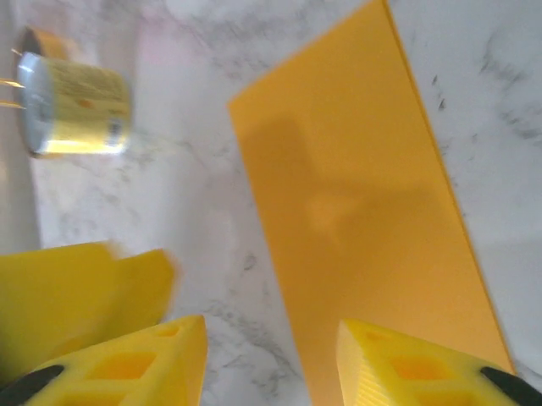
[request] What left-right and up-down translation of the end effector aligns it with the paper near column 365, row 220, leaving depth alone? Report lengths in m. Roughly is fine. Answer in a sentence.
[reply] To line the gripper up with the paper, it should move 0.04 metres right and 0.00 metres up.
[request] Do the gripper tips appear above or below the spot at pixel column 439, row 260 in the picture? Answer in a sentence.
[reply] The gripper tips appear below the spot at pixel column 439, row 260 in the picture.
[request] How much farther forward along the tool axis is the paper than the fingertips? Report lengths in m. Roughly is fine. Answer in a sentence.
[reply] For the fingertips to be even with the paper, the arm must advance 0.06 metres.
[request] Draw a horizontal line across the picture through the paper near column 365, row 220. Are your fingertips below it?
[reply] Yes.
